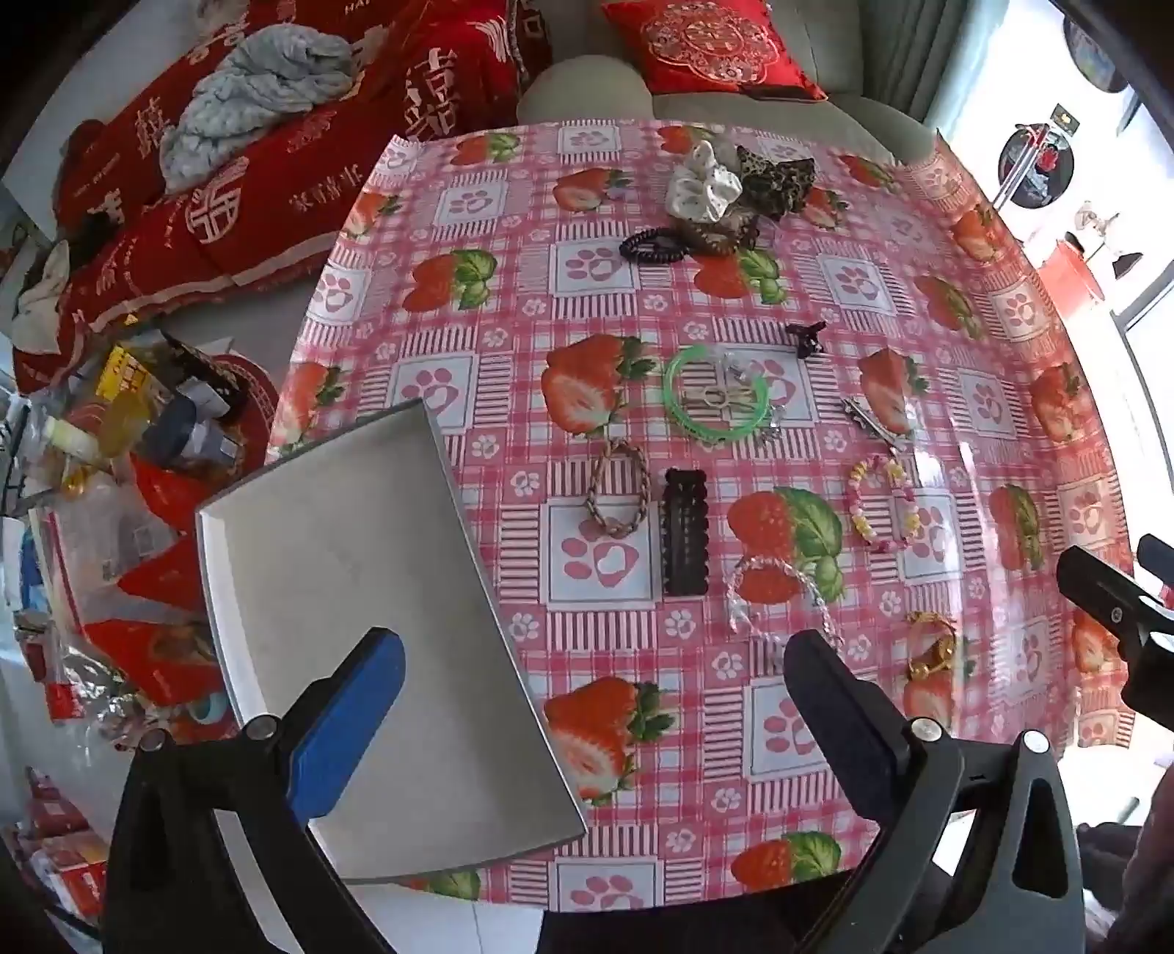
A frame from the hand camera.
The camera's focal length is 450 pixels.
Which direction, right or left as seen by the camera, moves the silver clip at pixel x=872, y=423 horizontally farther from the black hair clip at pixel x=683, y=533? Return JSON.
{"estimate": "right"}
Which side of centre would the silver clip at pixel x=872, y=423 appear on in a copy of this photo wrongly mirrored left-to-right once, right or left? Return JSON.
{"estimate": "left"}
